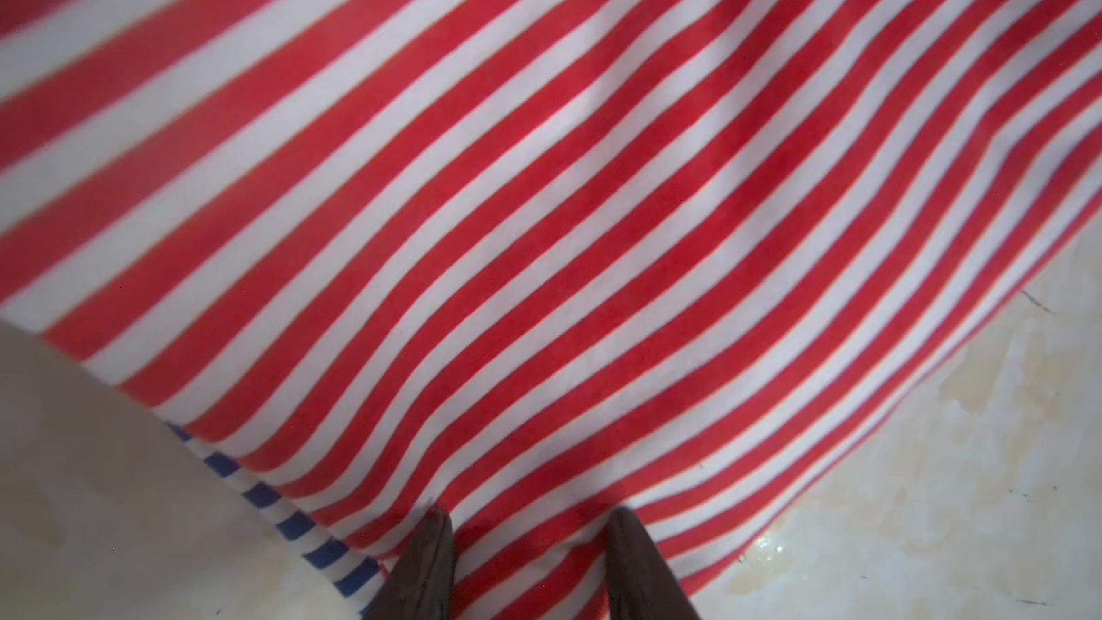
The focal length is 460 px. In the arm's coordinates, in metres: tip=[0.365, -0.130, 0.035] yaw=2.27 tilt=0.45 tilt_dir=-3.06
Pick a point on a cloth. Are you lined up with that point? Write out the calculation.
Cloth: pixel (527, 208)
Where the gripper would land: (512, 538)
Error right in the picture ≈ 0.002 m
Error up in the picture ≈ 0.066 m
Picture right, in the arm's axes = (cos(yaw), sin(yaw)) = (cos(2.27), sin(2.27)) = (-0.644, 0.765)
Picture up, in the arm's axes = (-sin(yaw), cos(yaw)) = (-0.765, -0.644)
Move = error right × picture right + error up × picture up = 0.002 × (-0.644, 0.765) + 0.066 × (-0.765, -0.644) = (-0.052, -0.041) m
New position = tip + move = (0.365, -0.130) + (-0.052, -0.041) = (0.313, -0.171) m
Distance to move = √((-0.052)² + (-0.041)²) = 0.066 m
Lined up (within 0.02 m)? 0.066 ≥ 0.02, so no
